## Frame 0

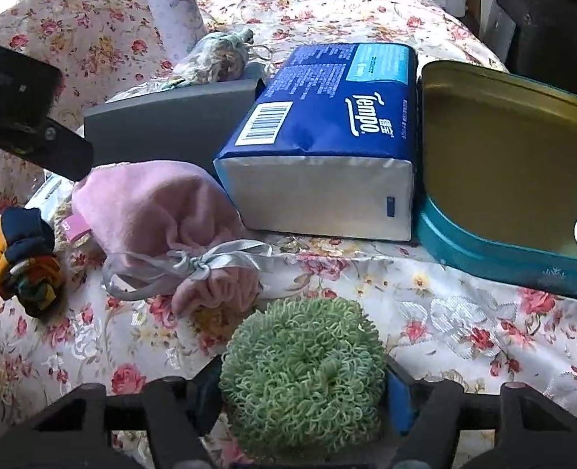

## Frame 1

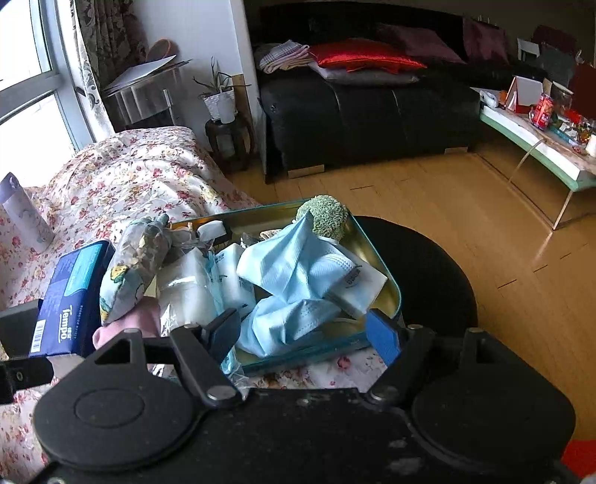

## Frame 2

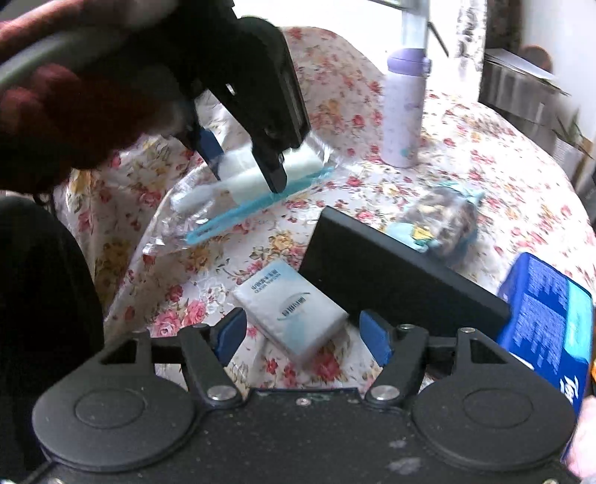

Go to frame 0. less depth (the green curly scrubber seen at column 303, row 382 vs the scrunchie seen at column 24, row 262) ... the green curly scrubber
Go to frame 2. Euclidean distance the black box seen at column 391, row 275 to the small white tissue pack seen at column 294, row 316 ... 7.3 centimetres
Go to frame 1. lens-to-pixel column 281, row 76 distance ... 107.7 centimetres
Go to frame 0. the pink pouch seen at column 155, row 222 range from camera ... 16.3 centimetres
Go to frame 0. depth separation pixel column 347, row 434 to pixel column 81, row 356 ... 8.9 centimetres
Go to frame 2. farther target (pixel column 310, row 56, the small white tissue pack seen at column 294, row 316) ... pixel column 310, row 56
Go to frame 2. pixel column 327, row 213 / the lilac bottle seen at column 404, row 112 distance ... 23.0 centimetres
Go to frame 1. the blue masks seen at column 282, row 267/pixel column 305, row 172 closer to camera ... the blue masks seen at column 282, row 267
